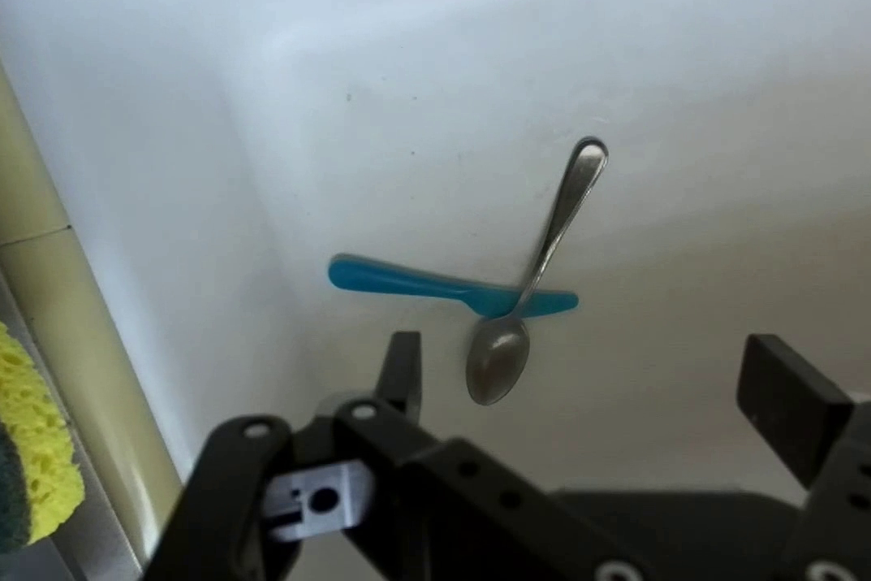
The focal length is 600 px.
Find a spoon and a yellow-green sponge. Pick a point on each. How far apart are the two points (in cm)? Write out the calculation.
Spoon: at (498, 352), depth ≈ 42.3 cm
Yellow-green sponge: at (11, 480), depth ≈ 16.5 cm
Offset across the image ≈ 14.9 cm
Depth offset = 42.3 - 16.5 = 25.8 cm
Total distance = √(offset across the image² + depth offset²) = √(14.9² + 25.8²) = 29.8 cm
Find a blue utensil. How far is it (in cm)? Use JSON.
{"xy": [361, 275], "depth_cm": 40.1}
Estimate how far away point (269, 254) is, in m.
0.394
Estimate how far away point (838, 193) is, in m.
0.410
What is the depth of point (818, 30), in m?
0.375
